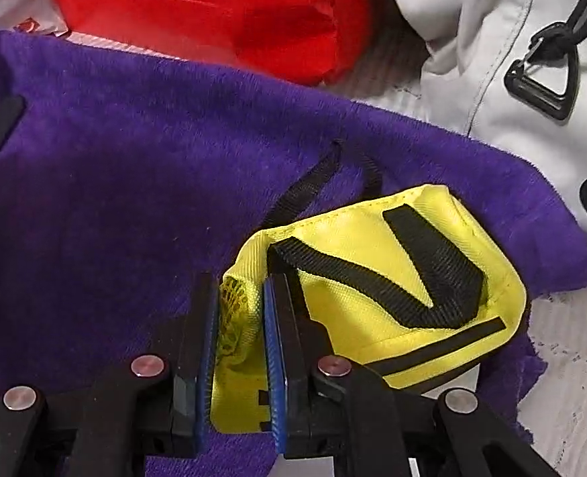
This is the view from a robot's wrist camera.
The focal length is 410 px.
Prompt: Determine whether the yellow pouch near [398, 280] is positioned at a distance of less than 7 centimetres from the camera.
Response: no

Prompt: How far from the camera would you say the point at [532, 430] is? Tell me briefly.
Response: The point at [532, 430] is at a depth of 15.1 centimetres.

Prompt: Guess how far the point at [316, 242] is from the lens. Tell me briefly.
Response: The camera depth at the point at [316, 242] is 14.2 centimetres.

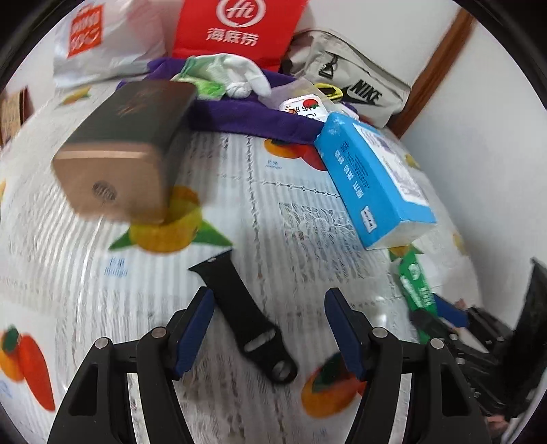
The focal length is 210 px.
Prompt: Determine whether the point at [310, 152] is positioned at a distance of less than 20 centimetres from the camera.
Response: no

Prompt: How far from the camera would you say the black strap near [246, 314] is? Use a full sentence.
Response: The black strap near [246, 314] is at a depth of 12.3 centimetres.

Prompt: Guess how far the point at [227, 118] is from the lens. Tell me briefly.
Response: The camera depth at the point at [227, 118] is 19.3 centimetres.

